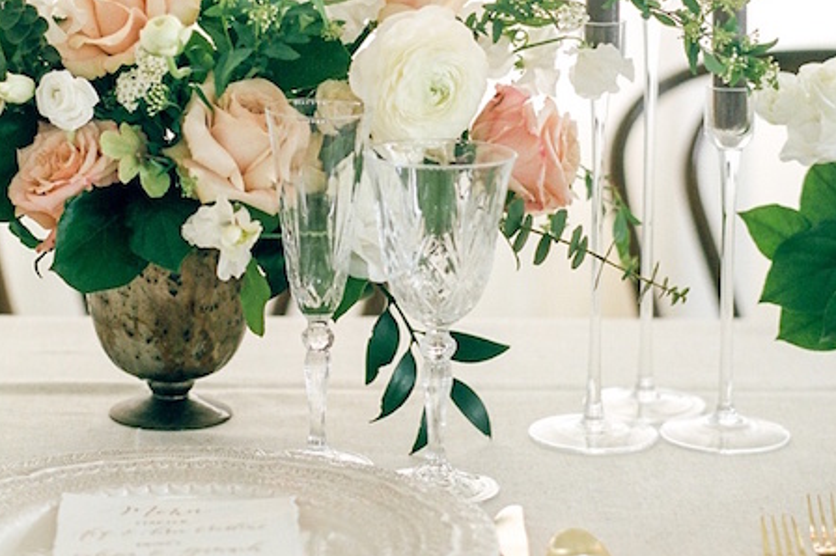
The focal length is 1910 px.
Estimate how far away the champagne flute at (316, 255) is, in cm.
118.0
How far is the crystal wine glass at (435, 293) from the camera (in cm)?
115.3
